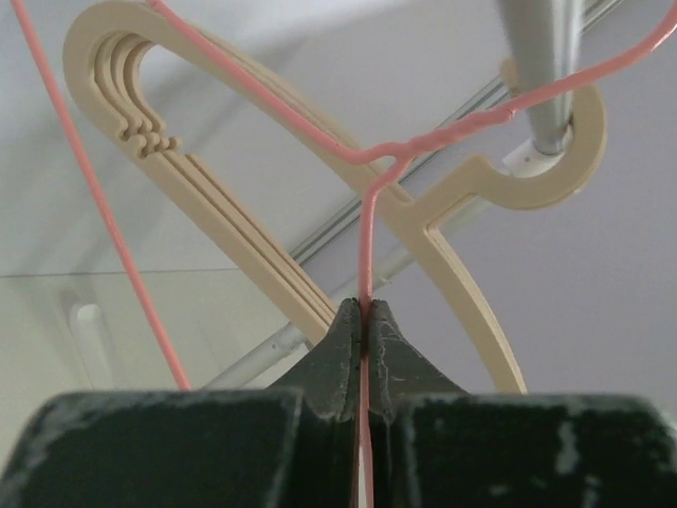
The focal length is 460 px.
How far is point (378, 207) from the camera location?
0.885 ft

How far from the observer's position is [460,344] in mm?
783

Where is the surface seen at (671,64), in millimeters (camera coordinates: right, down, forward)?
(490, -280, 630)

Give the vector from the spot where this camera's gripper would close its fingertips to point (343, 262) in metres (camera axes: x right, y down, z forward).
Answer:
(0.001, -0.001, 0.747)

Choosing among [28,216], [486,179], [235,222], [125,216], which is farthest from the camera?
[125,216]

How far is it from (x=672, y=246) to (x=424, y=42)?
463 millimetres

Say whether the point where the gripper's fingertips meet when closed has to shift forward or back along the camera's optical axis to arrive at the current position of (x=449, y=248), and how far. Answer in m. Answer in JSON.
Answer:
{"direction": "forward", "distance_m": 0.134}

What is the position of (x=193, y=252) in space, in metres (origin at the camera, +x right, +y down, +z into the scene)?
(-0.225, -0.002, 0.724)

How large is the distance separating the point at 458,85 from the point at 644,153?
301mm

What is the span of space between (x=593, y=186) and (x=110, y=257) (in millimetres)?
710

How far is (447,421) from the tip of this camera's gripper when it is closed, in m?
0.12

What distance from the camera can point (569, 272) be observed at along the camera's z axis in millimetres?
698

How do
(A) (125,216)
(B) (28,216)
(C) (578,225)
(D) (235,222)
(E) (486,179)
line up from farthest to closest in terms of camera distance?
1. (C) (578,225)
2. (A) (125,216)
3. (B) (28,216)
4. (D) (235,222)
5. (E) (486,179)

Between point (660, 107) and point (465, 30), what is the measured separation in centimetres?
32.1

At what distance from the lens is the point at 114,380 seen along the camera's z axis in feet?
1.80

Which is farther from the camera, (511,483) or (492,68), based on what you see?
(492,68)

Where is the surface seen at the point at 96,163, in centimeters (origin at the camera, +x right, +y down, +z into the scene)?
(-23.7, -8.9, 46.4)

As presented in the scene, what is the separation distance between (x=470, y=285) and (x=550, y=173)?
0.08 meters

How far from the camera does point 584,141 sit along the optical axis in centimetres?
23.7

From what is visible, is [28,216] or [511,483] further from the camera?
[28,216]

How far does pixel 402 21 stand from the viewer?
0.52 metres

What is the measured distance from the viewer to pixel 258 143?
56.7 cm

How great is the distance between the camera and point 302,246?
0.92 m

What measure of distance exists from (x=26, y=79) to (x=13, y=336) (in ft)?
0.95

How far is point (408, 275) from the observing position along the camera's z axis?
0.83 m

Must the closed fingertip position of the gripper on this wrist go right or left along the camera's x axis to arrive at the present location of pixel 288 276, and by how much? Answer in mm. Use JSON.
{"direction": "left", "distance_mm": 42}

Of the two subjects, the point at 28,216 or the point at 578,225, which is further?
the point at 578,225
